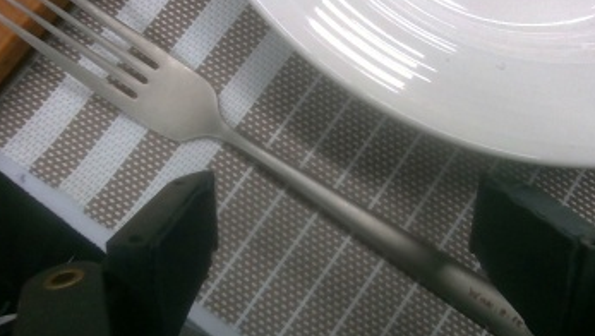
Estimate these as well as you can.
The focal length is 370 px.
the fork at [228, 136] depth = 11.8 centimetres
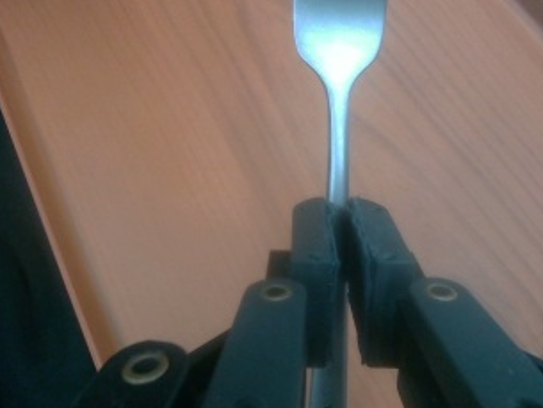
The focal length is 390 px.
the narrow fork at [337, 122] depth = 10.2 centimetres
